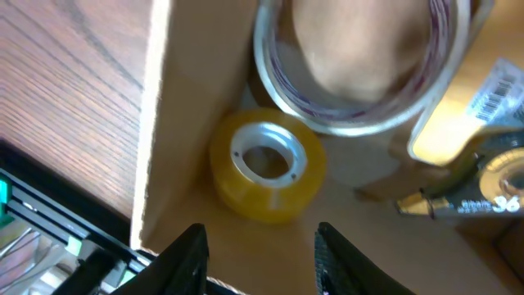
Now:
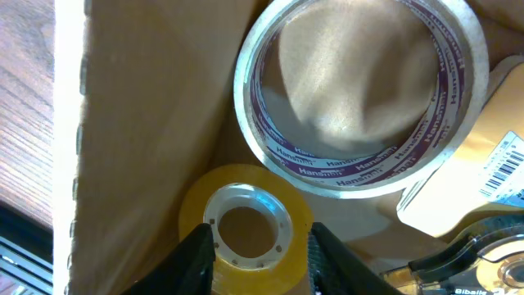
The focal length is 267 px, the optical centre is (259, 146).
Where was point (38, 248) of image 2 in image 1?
[58, 197]
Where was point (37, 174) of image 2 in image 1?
[62, 125]
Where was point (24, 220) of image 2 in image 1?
[46, 172]
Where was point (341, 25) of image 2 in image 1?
out of view
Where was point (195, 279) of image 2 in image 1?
on the gripper
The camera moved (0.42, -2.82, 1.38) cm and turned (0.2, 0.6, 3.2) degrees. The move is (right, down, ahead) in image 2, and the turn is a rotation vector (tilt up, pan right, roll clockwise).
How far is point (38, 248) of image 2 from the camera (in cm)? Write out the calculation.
Match in image 1: (58, 197)
Lens distortion: small
With the camera's turn undone = (58, 197) rotated by (-0.2, -0.6, -3.2) degrees = (57, 210)
Disparity in y = 210 − 248 = -38 px
Pixels from centre = 210 − 146 = 64 px
Depth = (focal length × move down − pixels from centre × move ahead) / disparity = (267 × (-2.82) − 64 × 1.38) / (-38) = (-752.94 − 88.32) / (-38) = -841.26 / (-38) = 22.1 cm
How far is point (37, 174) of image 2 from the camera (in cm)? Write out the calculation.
Match in image 1: (62, 125)
Lens distortion: small
With the camera's turn undone = (62, 125) rotated by (-0.2, -0.6, -3.2) degrees = (57, 137)
Disparity in y = 137 − 174 = -37 px
Pixels from centre = 137 − 146 = -9 px
Depth = (focal length × move down − pixels from centre × move ahead) / disparity = (267 × (-2.82) − (-9) × 1.38) / (-37) = (-752.94 − (-12.42)) / (-37) = -740.52 / (-37) = 20.0 cm
